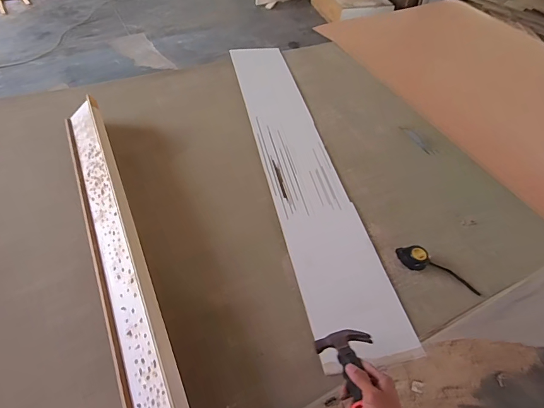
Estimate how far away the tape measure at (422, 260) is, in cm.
85.5
